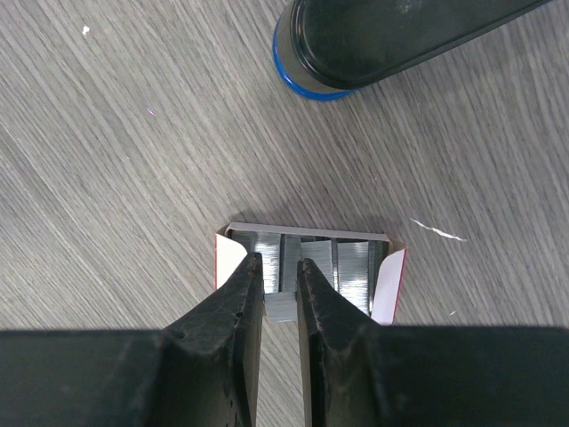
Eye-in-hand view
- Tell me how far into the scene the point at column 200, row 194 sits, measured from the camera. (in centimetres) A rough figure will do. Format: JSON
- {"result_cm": 16}
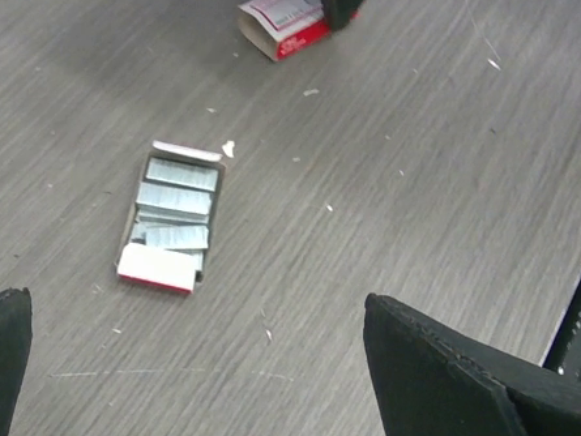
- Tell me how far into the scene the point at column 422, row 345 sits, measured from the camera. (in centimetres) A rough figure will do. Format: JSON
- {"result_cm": 11}
